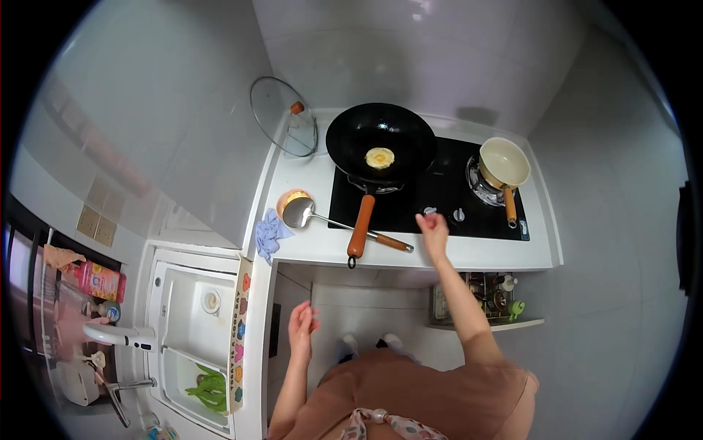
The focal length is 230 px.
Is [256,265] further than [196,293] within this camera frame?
No

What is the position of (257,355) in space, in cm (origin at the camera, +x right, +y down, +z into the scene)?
(-26.5, 33.7, 53.4)

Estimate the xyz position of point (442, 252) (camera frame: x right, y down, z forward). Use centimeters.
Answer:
(21.4, 3.7, 49.9)

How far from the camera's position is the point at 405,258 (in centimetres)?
62.8

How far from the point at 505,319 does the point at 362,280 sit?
80.0 cm

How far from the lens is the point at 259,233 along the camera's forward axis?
63.8 centimetres

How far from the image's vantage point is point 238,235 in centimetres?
61.8

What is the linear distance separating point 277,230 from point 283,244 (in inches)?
1.78

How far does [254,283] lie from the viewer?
2.017 feet

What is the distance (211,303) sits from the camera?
813 millimetres

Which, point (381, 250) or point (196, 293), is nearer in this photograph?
point (381, 250)

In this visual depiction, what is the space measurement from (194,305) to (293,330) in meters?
0.667

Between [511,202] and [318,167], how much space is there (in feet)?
2.061

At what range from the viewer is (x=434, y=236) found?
1.686 feet

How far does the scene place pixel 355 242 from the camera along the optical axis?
46.4 centimetres

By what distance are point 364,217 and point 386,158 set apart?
28.2 cm

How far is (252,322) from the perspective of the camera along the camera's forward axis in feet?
1.869

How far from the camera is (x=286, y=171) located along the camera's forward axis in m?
0.750

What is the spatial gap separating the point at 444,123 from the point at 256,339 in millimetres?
969

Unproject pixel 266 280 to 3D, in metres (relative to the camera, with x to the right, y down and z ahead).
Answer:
(-0.247, 0.128, 0.616)

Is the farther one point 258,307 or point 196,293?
point 196,293
